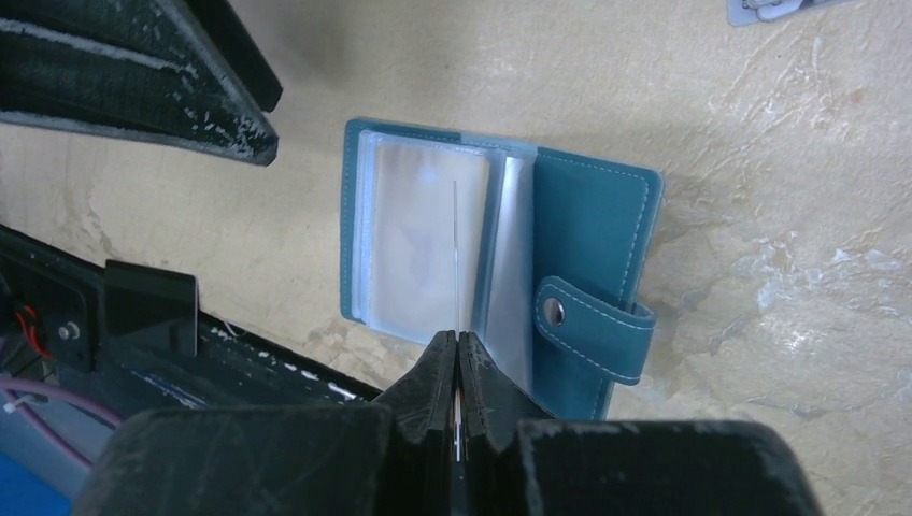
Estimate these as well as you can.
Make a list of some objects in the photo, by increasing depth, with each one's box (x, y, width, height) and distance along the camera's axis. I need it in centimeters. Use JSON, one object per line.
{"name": "grey metal object", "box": [543, 298, 22, 29], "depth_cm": 16.1}
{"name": "teal card holder wallet", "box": [340, 118, 324, 302], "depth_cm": 17.3}

